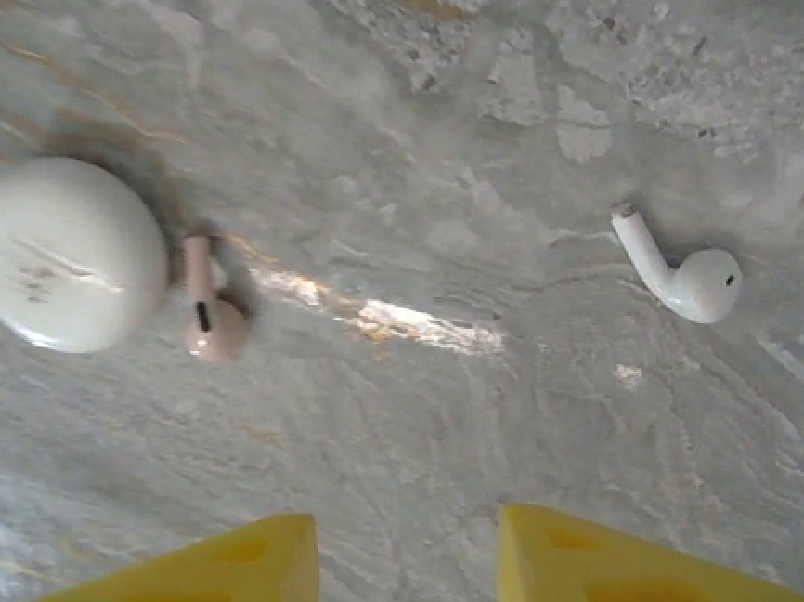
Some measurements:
[request] To correct an aim that landed on the round white disc when the white earbud seen at (682, 268) was the target, which way in the image should it move, right or left?
[reply] Right
[request] After turning the printed photo 180 degrees, which side of the white earbud seen at (682, 268) is the round white disc on, left or right?
[reply] Right
